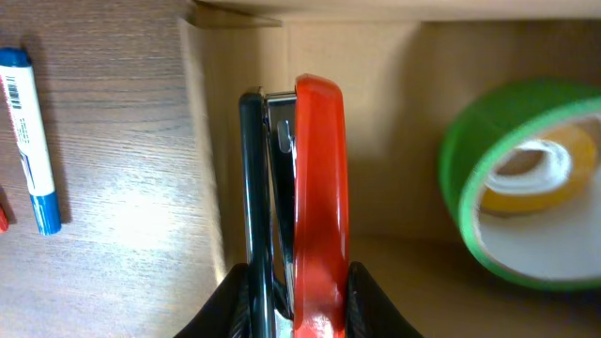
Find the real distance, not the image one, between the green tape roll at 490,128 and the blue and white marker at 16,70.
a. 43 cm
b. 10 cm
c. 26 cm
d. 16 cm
c
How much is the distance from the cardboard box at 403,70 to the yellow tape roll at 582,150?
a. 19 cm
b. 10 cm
b
